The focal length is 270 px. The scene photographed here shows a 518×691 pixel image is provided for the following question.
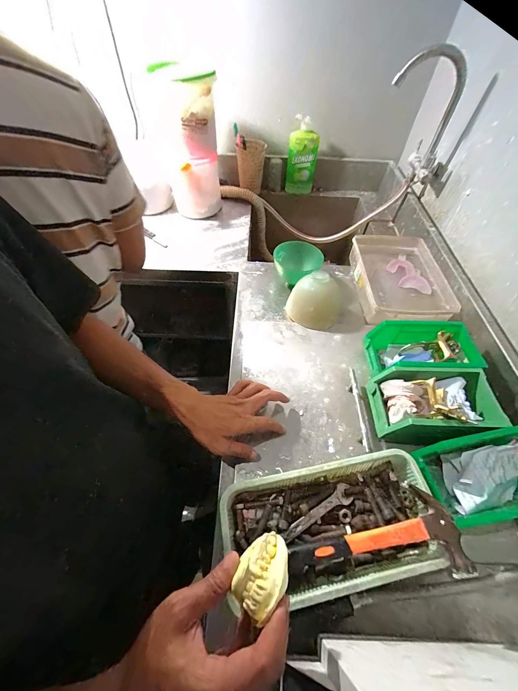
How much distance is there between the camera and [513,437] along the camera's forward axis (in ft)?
1.259

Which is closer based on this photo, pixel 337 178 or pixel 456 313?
pixel 456 313

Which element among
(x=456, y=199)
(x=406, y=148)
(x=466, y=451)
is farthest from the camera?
(x=406, y=148)

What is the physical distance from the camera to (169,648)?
0.213 meters

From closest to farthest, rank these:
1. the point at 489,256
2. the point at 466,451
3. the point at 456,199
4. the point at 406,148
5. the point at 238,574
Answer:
the point at 238,574 < the point at 466,451 < the point at 489,256 < the point at 456,199 < the point at 406,148

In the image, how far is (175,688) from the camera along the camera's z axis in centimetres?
19.6

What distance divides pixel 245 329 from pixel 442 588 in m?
0.516

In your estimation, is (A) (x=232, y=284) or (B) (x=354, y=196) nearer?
(A) (x=232, y=284)

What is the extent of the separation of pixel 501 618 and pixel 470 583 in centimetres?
6.8

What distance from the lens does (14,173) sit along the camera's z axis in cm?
33.7

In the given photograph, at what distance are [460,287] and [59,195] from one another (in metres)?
0.744

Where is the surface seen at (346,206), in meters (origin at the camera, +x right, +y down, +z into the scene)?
(0.337, -0.537, 1.045)

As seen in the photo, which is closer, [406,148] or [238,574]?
[238,574]

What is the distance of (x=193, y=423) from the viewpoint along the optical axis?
391 mm

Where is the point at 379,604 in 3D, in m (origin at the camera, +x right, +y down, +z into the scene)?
(0.160, 0.345, 0.360)

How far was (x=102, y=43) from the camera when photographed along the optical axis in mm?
719

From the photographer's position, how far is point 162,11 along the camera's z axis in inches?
26.52

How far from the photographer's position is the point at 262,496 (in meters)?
0.394

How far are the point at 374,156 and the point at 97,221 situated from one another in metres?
0.833

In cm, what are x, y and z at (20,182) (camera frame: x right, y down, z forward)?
(-30.2, -20.6, 34.3)

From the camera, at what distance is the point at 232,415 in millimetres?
410

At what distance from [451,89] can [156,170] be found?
800mm

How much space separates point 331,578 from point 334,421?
0.214 m
